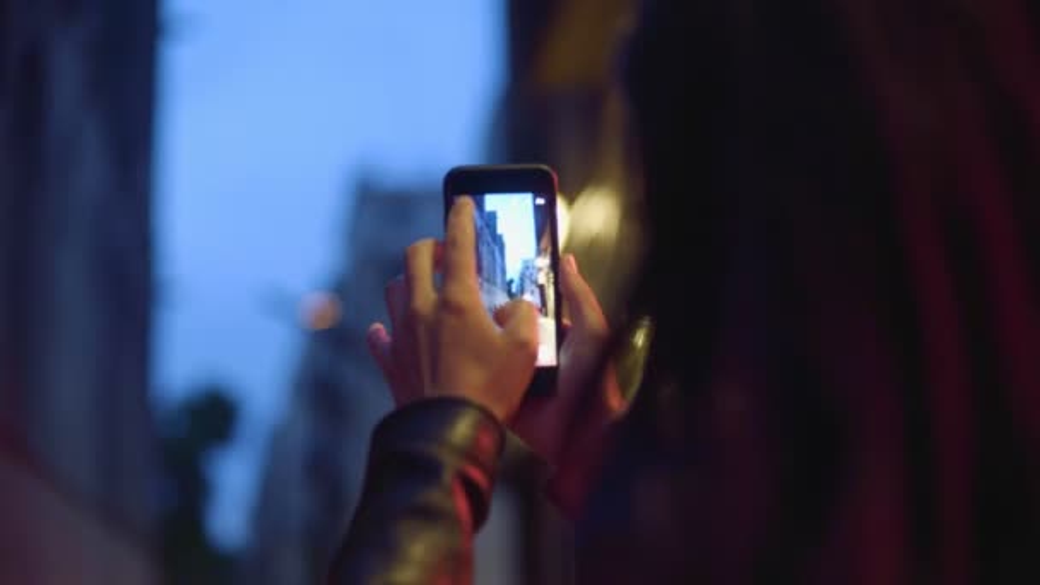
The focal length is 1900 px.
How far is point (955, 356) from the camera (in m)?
0.816
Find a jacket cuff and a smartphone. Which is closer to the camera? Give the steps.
Jacket cuff: pixel (447, 443), depth: about 94.2 cm
Smartphone: pixel (517, 247), depth: about 116.5 cm
Comparison: 94.2 < 116.5
Closer: jacket cuff
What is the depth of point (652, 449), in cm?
83.7
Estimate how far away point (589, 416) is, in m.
1.077
